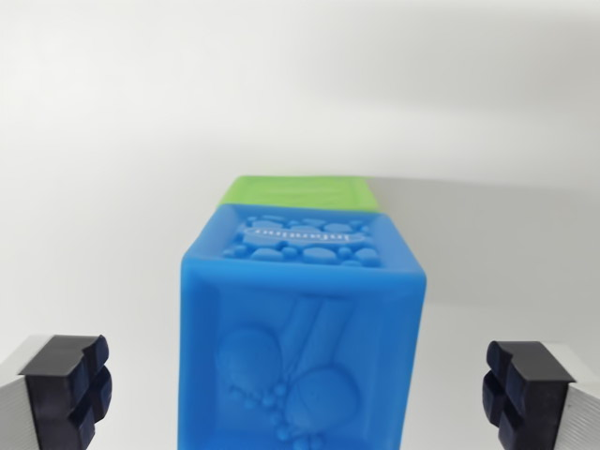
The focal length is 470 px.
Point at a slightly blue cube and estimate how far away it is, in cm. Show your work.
Location: (303, 299)
Opposite edges: (181, 326), (417, 331)
Apparent span = sqrt((417 - 181)**2 + (331 - 326)**2) = 236 px
True span ~ 5.2 cm
Distance from the camera = focal length * true span / apparent span = 470 * 5.2 / 236 = 10.4 cm
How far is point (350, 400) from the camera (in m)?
0.111
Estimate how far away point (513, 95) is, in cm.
18.7
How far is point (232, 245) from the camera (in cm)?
11.4
